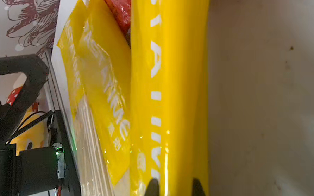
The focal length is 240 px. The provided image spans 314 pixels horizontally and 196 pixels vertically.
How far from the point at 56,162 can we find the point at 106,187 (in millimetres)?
202

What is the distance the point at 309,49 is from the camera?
0.10m

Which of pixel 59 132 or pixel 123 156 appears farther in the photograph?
pixel 59 132

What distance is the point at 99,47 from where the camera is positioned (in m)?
0.22

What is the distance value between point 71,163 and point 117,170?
0.732ft

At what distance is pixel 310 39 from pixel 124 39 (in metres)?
0.16

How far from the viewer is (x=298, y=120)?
4.10 inches

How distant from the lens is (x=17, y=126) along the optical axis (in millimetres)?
194

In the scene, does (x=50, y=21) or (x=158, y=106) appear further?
(x=50, y=21)

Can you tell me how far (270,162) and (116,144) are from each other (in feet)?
0.40

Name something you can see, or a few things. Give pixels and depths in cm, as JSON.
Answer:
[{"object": "yellow PASTATIME packet", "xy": [175, 30], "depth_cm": 7.8}]

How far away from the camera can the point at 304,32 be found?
9.6cm

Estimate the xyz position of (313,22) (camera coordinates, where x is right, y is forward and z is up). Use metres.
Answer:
(0.067, 0.093, 0.030)

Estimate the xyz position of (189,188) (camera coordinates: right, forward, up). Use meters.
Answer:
(0.011, 0.082, -0.027)

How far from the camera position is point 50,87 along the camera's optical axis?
1.879 feet

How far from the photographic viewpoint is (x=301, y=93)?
0.334ft

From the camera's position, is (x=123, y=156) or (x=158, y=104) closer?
(x=158, y=104)

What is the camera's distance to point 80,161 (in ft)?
0.98
